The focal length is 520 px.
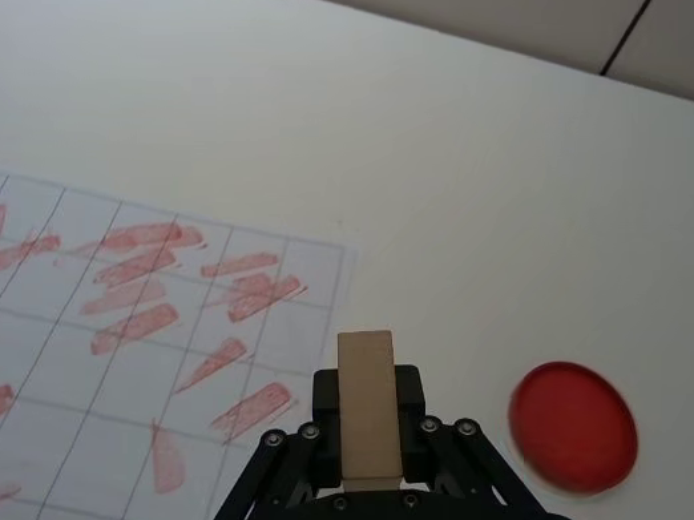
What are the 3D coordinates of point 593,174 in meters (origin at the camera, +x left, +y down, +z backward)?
(-0.173, -0.060, -0.361)

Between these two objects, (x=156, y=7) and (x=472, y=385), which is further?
(x=156, y=7)

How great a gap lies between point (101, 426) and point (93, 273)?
8.2cm

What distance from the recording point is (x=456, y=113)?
1.226ft

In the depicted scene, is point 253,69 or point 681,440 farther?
point 253,69

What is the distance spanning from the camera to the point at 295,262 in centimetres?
30.0

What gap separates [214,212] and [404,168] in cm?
12.5

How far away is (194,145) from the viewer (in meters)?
0.33

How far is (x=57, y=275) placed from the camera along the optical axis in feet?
0.93

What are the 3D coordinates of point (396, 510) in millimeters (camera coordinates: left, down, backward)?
(-10, 52, -109)

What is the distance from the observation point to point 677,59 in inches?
16.59

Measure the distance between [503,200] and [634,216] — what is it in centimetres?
9.3

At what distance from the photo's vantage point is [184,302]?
28.2 cm

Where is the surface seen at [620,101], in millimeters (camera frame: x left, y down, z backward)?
(-220, -128, -411)

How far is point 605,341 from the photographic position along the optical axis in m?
0.30

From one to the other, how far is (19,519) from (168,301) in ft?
0.38

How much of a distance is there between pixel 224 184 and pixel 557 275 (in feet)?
0.69

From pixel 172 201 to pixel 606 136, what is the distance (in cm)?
31.3

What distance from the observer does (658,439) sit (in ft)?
0.91

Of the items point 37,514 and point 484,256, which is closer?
point 37,514

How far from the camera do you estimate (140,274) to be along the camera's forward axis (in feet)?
0.94
